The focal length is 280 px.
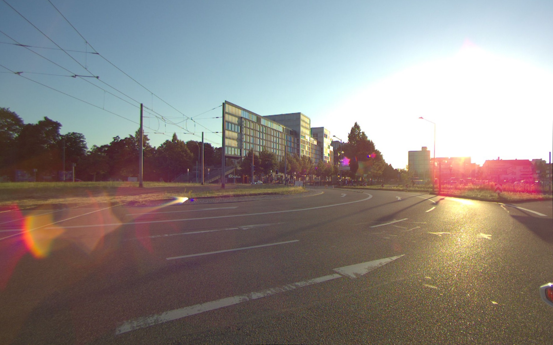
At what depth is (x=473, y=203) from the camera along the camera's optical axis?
625 inches

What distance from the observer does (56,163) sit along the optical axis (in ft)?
247

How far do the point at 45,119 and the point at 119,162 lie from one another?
70.6 ft

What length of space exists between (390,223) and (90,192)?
711 inches

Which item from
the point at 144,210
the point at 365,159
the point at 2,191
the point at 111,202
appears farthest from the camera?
the point at 365,159

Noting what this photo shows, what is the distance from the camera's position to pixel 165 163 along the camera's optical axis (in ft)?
226

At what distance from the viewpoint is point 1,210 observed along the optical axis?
979 cm

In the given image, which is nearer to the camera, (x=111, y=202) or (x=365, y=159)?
(x=111, y=202)

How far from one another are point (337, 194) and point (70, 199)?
15.6 meters

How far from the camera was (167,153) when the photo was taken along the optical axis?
7204cm

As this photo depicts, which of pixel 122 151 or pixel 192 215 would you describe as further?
pixel 122 151

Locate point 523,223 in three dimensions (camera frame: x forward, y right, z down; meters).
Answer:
(9.00, 7.78, 1.51)

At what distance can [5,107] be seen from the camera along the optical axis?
78.6 m

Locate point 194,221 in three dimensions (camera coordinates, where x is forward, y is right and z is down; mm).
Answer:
(8408, -2481, 1327)

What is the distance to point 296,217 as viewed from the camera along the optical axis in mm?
9497

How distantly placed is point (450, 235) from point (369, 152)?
216 ft

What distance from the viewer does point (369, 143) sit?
66.1 metres

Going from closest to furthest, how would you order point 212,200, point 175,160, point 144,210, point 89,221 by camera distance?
point 89,221
point 144,210
point 212,200
point 175,160

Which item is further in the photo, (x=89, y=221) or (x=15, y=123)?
(x=15, y=123)

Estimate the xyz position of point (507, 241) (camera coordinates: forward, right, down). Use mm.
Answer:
(6493, 5234, 1486)

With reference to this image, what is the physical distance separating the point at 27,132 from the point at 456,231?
88.4m

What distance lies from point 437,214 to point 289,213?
5.68 meters

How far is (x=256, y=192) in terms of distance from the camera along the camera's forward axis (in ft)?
63.6
